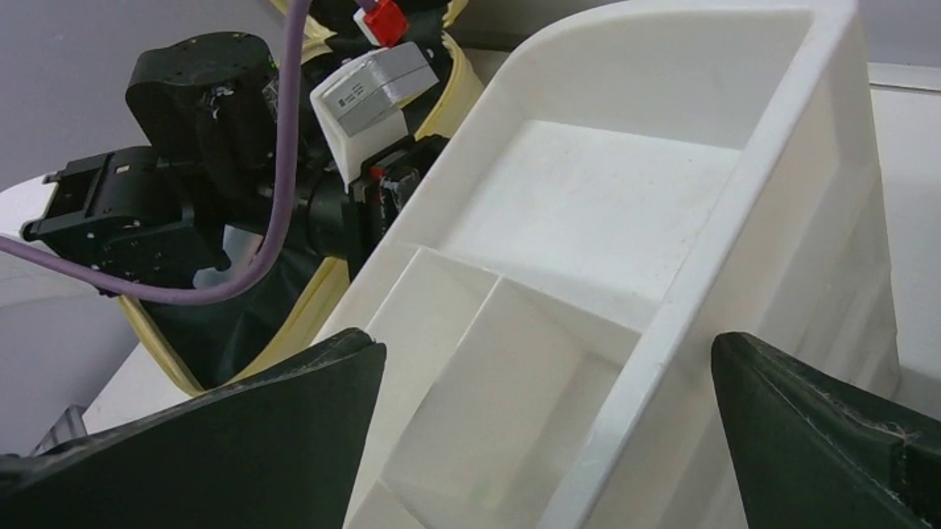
### If a hook dragged the white drawer organizer located at column 643, row 214 horizontally until it lined up with the picture's centre, would it move left or right?
left

### If the white drawer organizer located at column 643, row 214 must leave the photo by the nearest side, which way does it travel, right or left?
right

